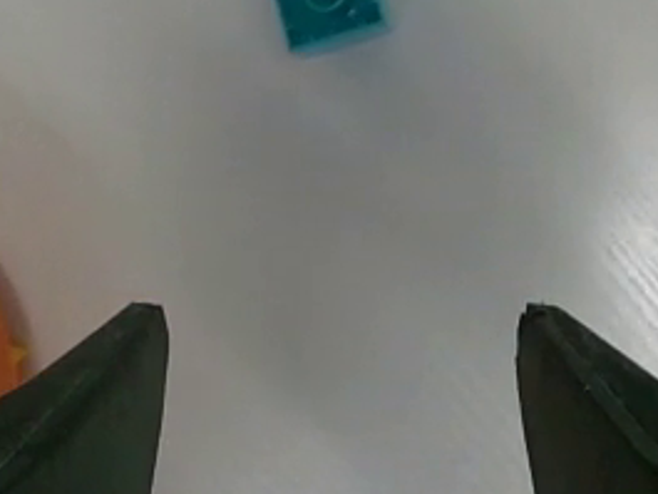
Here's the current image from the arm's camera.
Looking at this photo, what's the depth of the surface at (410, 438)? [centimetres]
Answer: 32 centimetres
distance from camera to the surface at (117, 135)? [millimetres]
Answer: 335 millimetres
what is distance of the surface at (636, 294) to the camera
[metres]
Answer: 0.30 metres
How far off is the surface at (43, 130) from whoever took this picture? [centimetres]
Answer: 34 centimetres
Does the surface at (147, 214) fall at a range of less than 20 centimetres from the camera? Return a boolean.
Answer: False
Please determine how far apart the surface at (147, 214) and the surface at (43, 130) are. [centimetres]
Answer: 5 centimetres
